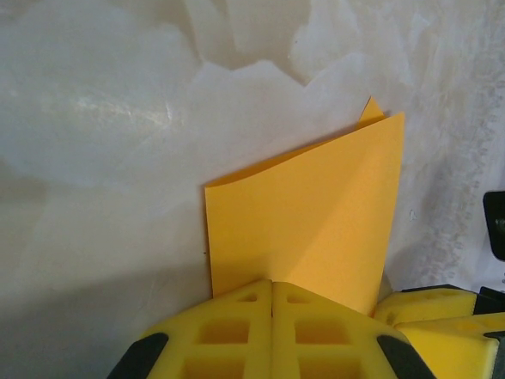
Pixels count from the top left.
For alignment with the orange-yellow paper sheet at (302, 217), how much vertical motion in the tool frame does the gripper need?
Target offset 0.6 in up.

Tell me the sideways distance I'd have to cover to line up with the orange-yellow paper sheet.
That's 0.4 in to the right.

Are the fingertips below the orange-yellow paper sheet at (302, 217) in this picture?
Yes.

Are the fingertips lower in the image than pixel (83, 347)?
No.

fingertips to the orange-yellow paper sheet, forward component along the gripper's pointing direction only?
0.7 in along the approach axis.

